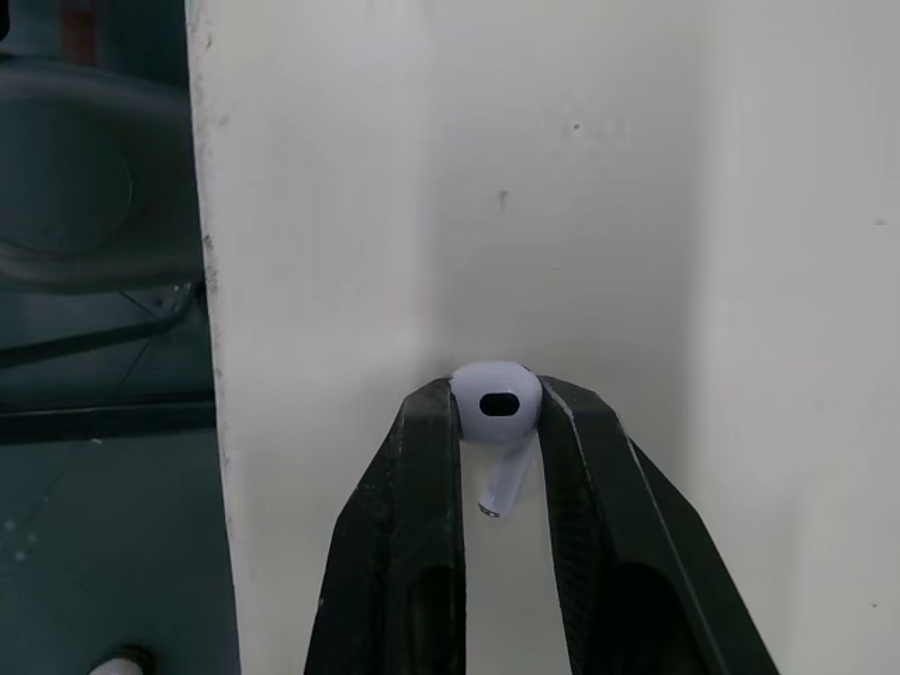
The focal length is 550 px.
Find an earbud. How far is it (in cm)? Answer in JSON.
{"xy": [498, 394], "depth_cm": 9.6}
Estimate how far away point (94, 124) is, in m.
0.207
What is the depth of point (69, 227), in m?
0.211
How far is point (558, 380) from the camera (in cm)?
10.0
